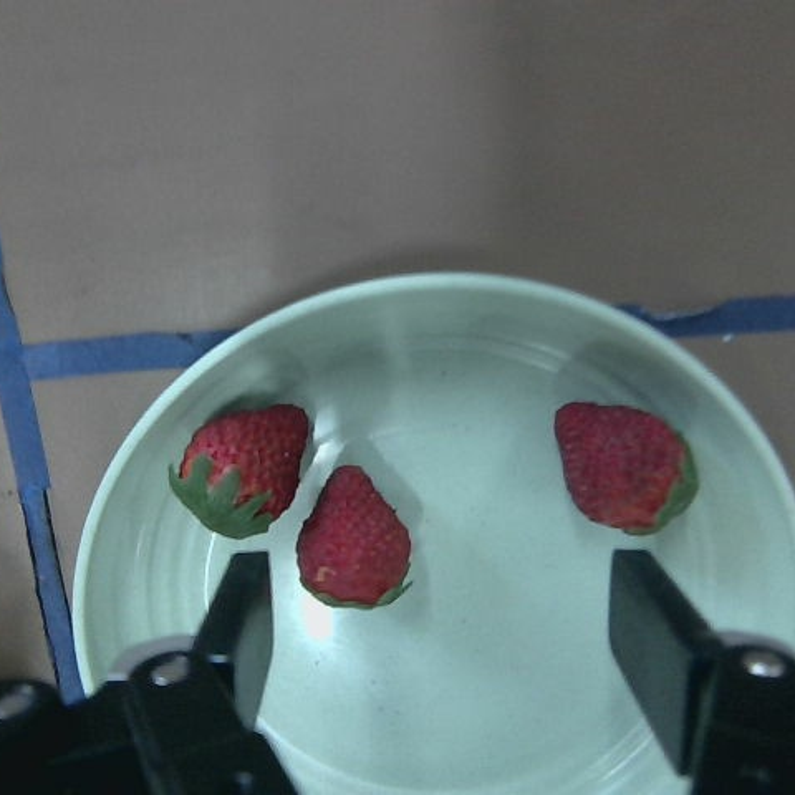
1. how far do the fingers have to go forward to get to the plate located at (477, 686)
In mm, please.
64 mm.
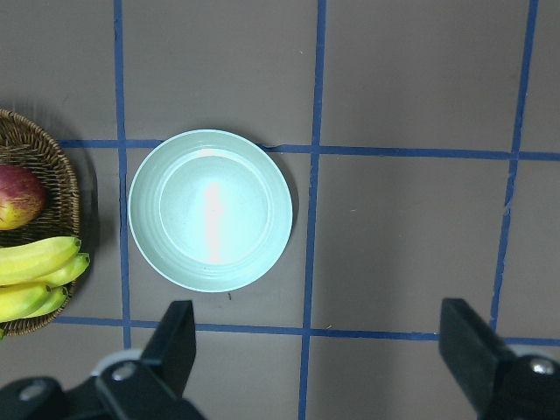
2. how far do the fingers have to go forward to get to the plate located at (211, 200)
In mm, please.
349 mm.
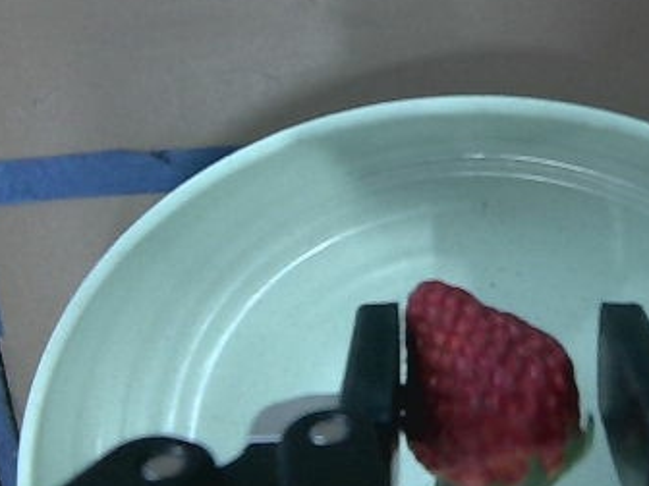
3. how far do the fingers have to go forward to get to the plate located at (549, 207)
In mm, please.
30 mm.
